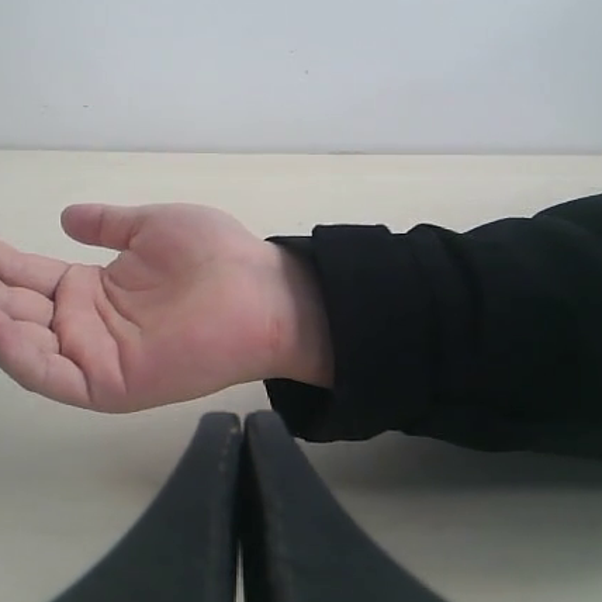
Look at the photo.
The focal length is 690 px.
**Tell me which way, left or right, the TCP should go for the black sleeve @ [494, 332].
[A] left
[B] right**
B

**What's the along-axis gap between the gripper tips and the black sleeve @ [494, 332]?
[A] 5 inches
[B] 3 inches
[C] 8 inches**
A

